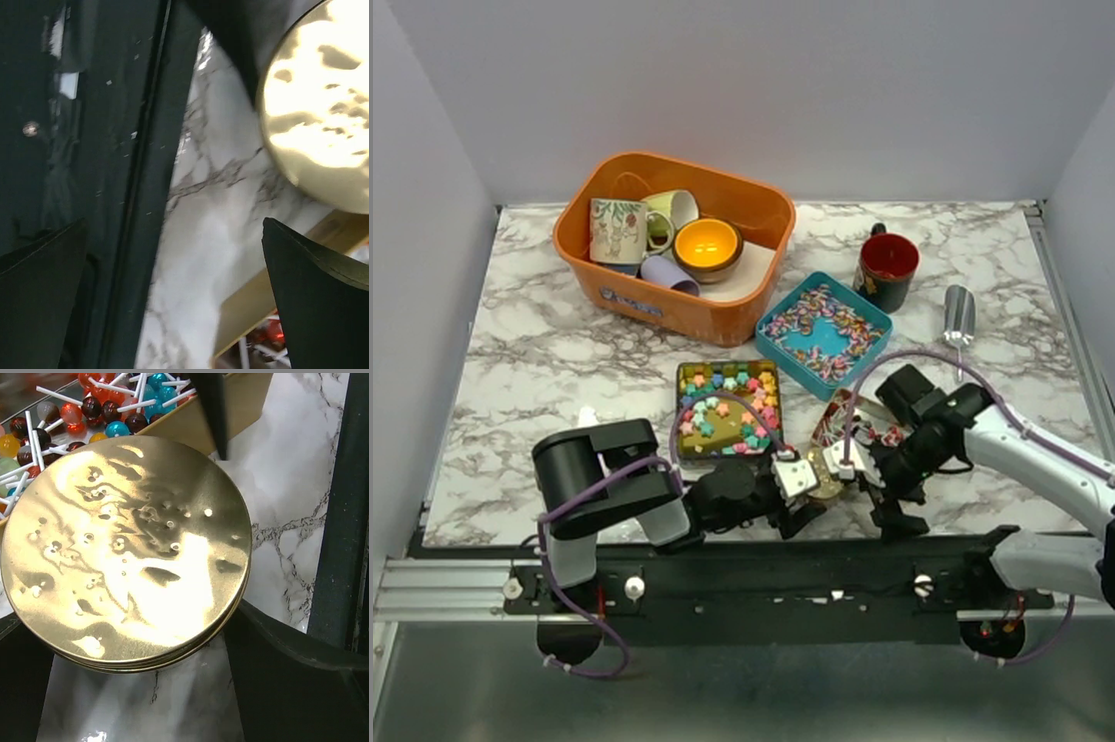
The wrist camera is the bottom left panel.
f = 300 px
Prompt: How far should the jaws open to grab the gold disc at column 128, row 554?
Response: 3.2 inches

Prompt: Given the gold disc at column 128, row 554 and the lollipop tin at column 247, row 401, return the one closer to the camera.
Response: the gold disc

